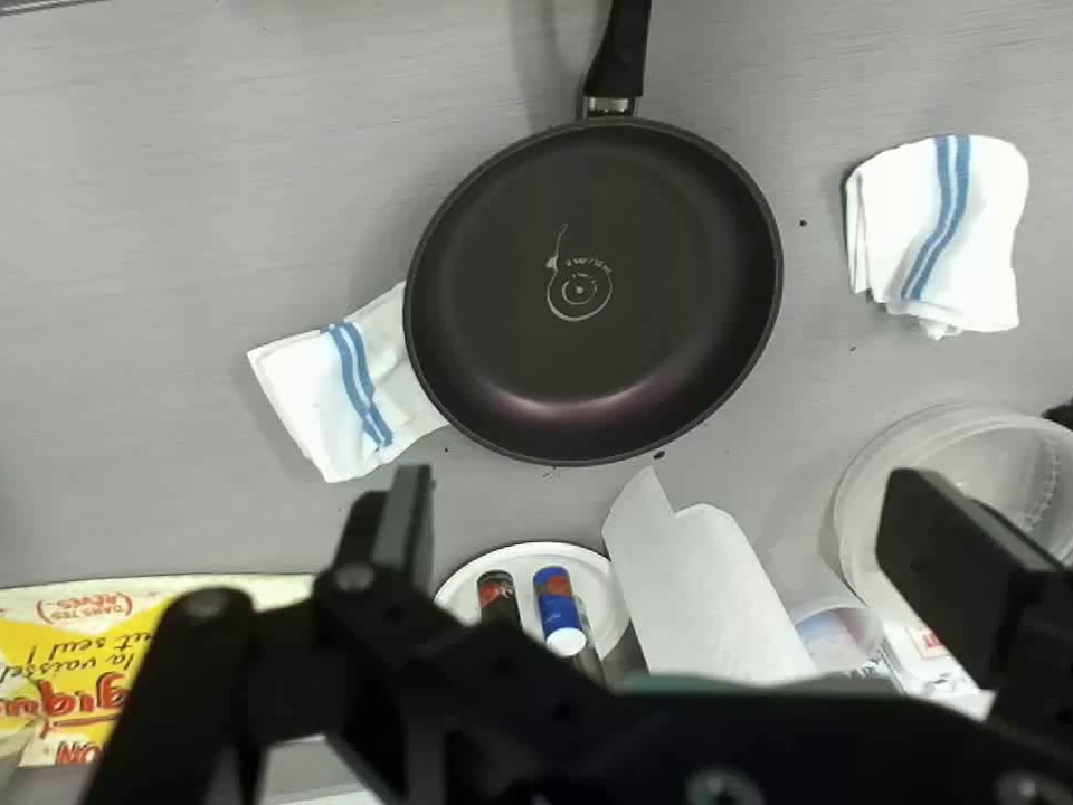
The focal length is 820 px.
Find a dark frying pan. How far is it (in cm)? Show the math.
Location: (594, 335)
Opposite edges: (469, 438), (717, 145)
Size in the image = sqrt((717 - 469)^2 + (438 - 145)^2) = 384 px
True size ≈ 31.6 cm
Depth = focal length * true size / size in the image = 820 * 31.6 / 384 = 67.5 cm
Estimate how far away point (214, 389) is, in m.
0.750
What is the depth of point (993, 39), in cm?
64.4
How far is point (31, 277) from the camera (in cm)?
67.9
